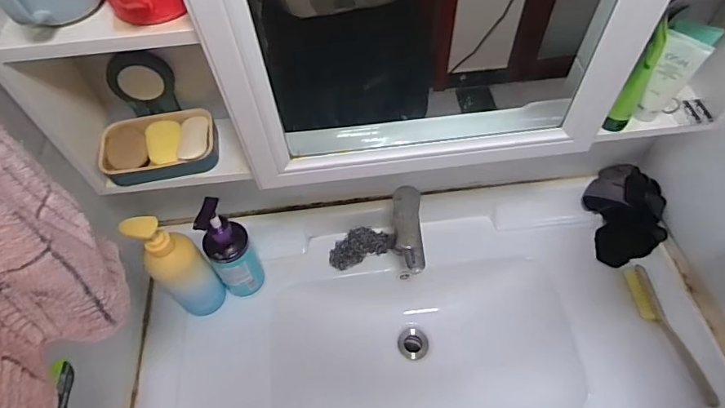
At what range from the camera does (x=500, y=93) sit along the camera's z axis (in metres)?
2.111

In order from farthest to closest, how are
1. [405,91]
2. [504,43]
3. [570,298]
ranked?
1. [504,43]
2. [405,91]
3. [570,298]

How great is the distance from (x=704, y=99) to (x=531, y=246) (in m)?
0.343

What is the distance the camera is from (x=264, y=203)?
0.848 meters

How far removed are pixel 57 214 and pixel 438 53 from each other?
179.8cm

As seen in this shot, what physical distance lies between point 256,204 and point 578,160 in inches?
24.28

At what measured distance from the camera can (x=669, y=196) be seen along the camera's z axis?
794 mm

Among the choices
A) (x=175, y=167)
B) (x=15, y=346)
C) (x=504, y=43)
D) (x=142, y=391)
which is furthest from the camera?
(x=504, y=43)

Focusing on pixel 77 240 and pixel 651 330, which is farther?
pixel 651 330

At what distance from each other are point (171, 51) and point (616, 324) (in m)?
0.777

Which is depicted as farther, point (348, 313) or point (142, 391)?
point (348, 313)

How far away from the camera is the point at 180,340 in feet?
2.466

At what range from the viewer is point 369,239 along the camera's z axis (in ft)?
2.734

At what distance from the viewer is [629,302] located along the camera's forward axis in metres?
0.780

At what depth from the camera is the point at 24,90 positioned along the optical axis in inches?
17.72

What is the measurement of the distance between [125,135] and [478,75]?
71.08 inches

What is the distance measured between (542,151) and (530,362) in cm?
38.9

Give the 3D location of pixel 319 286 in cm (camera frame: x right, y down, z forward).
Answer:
(-7.5, 14.6, 81.1)

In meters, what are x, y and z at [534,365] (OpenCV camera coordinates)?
(0.291, 0.273, 0.782)

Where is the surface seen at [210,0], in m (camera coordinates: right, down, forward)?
(-0.123, -0.164, 0.371)

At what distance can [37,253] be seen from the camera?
308 mm

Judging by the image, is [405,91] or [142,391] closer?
[142,391]

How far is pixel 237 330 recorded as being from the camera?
77.6cm
